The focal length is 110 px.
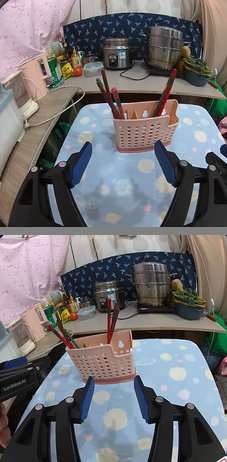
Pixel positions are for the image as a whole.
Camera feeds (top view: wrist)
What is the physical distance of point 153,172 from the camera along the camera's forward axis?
26.3 centimetres

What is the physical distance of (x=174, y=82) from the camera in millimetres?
612

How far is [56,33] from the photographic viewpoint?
71.6cm

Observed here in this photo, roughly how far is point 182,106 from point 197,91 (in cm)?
22.6

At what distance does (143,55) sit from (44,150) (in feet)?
3.835

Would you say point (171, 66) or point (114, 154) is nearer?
point (114, 154)

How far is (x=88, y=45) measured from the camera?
0.955 meters

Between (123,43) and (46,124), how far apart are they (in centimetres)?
71.6

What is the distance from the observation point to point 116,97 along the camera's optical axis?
173 mm

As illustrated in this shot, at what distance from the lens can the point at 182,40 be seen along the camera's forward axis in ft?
1.638

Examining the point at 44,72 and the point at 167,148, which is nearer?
the point at 167,148

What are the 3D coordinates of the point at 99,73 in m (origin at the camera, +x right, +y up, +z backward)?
(-0.108, 0.292, -0.747)

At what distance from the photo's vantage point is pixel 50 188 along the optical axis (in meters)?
0.239

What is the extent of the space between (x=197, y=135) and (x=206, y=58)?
0.943m

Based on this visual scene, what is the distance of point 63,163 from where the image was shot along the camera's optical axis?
7.4 centimetres

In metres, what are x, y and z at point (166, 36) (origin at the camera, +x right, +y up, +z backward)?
(0.320, 0.494, -0.489)

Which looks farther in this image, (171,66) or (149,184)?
(171,66)
